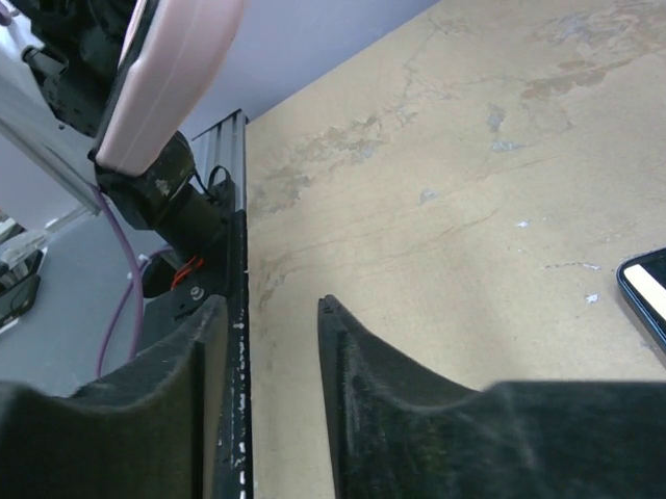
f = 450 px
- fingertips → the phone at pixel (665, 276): 211 mm
